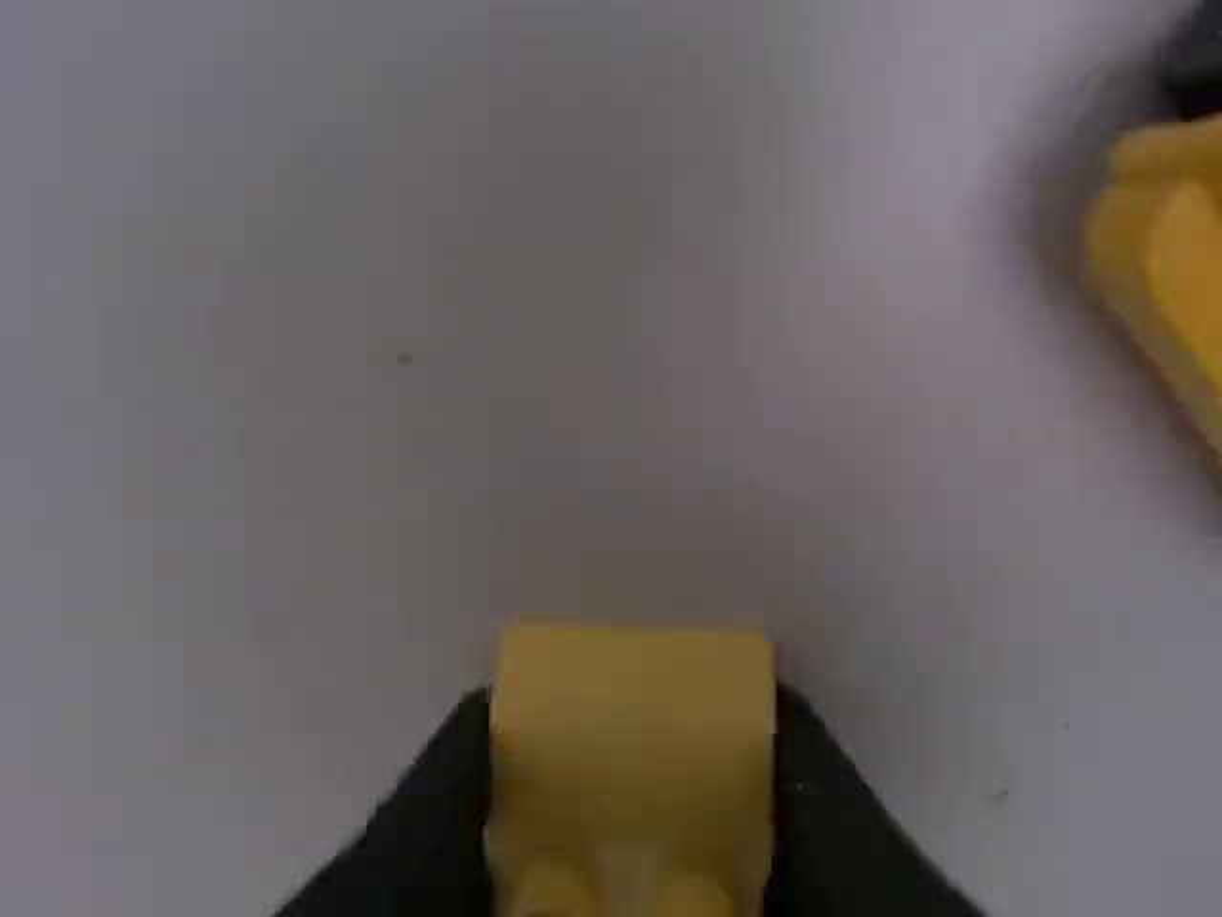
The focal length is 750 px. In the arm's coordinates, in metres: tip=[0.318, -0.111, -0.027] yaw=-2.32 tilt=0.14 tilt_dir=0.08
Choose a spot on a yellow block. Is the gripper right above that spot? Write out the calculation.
Yellow block: at (631, 719)
Where the gripper would land: (631, 736)
Error right in the image ≈ 0.001 m
Error up in the image ≈ 0.013 m
Image right, in the arm's axes = (cos(yaw), sin(yaw)) = (cos(-2.32), sin(-2.32)) = (-0.681, -0.732)
Image up, in the arm's axes = (-sin(yaw), cos(yaw)) = (0.732, -0.681)
Move = error right × image right + error up × image up = 0.001 × (-0.681, -0.732) + 0.013 × (0.732, -0.681) = (0.009, -0.010) m
Target = tip + move = (0.318, -0.111) + (0.009, -0.010) = (0.327, -0.121) m
Distance to move = √(0.009² + (-0.010)²) = 0.013 m
Lined up (within 0.02 m)? 0.013 < 0.02, so yes
